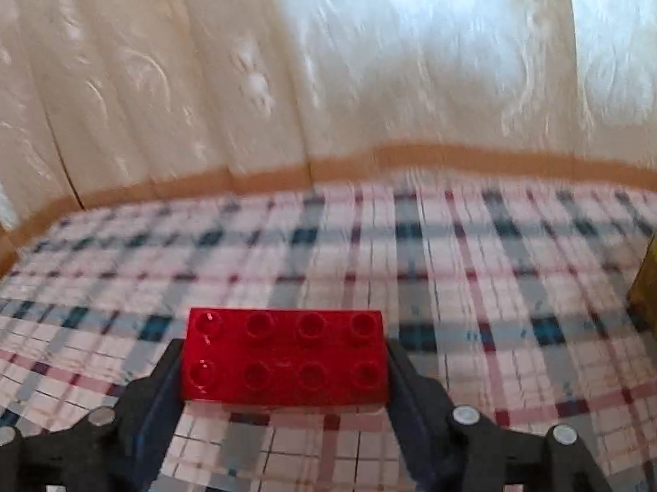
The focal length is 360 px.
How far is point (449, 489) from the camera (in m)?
0.063
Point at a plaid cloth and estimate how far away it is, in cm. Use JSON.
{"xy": [501, 286], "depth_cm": 20.6}
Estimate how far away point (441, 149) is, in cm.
32.3
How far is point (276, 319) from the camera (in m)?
0.108
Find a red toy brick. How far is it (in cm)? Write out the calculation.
Position in the image: (263, 357)
Endpoints: (182, 356), (386, 360)
Size in pixels = sqrt((386 - 182)^2 + (360 - 356)^2) = 204 px
True size ≈ 6.1 cm
Depth = focal length * true size / size in pixels = 360 * 6.1 / 204 = 10.8 cm
